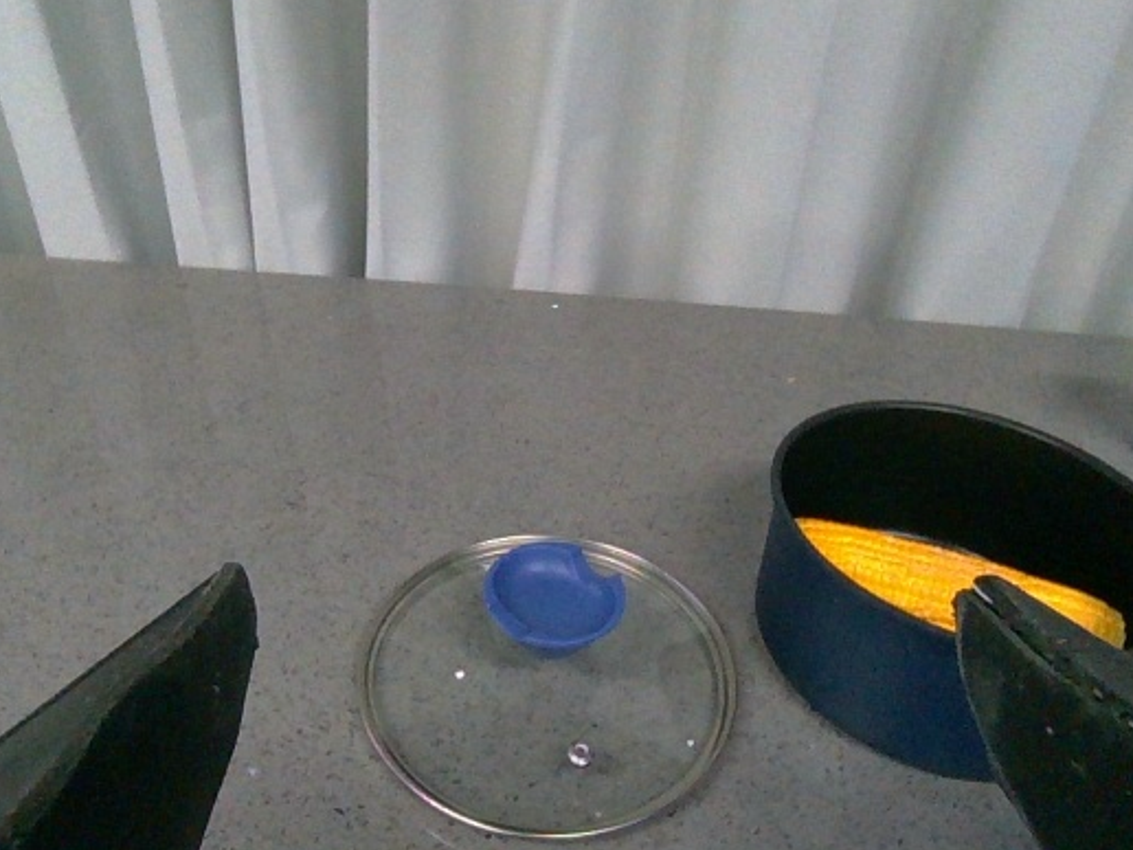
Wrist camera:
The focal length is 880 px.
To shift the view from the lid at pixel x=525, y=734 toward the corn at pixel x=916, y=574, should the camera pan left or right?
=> right
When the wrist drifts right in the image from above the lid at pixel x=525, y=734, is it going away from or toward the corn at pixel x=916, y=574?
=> toward
